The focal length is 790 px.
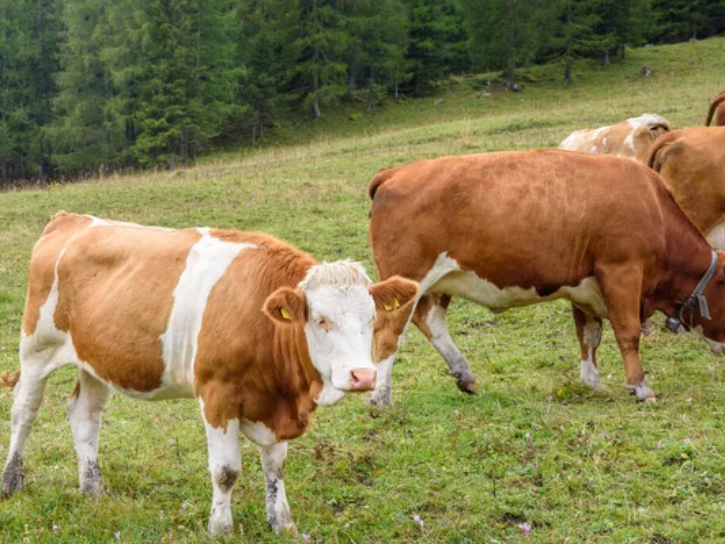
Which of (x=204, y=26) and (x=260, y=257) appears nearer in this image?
(x=260, y=257)

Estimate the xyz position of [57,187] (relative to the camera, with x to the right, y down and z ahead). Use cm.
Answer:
(-929, -259, 2421)

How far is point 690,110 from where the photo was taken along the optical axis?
24.4 metres

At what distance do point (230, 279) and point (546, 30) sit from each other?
47.1 m

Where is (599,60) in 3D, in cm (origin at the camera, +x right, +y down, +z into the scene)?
(1532, -1369, 5056)

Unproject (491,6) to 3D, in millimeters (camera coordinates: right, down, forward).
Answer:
(8058, -16581, 48856)

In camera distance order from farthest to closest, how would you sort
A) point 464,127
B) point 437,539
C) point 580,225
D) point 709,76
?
point 709,76
point 464,127
point 580,225
point 437,539

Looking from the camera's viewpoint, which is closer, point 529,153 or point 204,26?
point 529,153

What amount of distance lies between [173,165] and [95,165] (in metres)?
7.76

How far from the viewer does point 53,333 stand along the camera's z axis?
6.14 m

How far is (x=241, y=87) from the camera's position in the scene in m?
48.2

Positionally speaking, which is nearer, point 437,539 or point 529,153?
point 437,539

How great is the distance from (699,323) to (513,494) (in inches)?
137

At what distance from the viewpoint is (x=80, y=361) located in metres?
5.92

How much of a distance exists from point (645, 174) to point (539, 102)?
1369 inches

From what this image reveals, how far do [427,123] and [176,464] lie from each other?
36.1m

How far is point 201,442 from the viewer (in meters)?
7.00

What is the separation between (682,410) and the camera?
6.56 m

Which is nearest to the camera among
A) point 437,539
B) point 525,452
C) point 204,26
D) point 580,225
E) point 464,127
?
point 437,539

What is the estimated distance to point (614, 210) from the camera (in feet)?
23.5

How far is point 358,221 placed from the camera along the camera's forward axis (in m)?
15.5

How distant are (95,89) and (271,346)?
46613 mm

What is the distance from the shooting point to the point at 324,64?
49.9m
